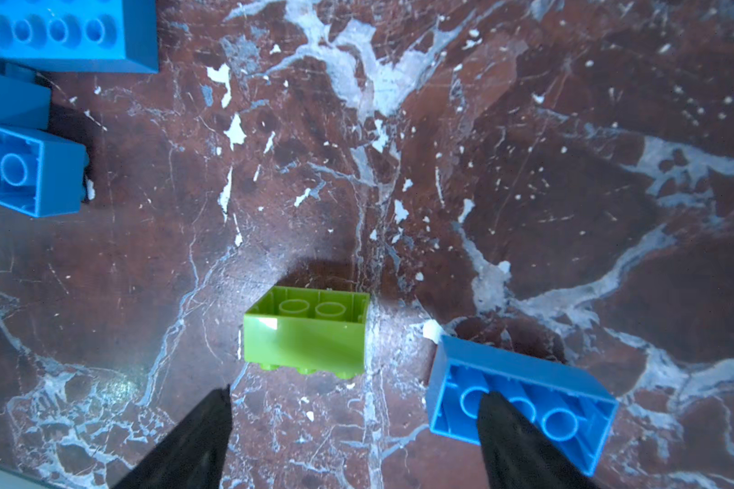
Prompt: Viewing the camera frame correctly, on which side of the gripper is the blue lego at column 2, row 103, right or left?
Response: Left.

Prompt: If something is placed just right of the blue studded plastic brick at column 556, row 394 in the picture, is it on the side of the blue studded plastic brick at column 556, row 394 that faces the blue lego at column 2, row 103?
Response: No.

Prompt: From this camera angle, which side of the lime green lego at column 302, row 326 should you avoid searching to find the blue studded plastic brick at column 556, row 394: left or right?
Response: Left.

Prompt: If the photo is revealed on screen with a downward wipe, which of the blue lego at column 2, row 103 or the blue studded plastic brick at column 556, row 394 shows up first?
Response: The blue lego.

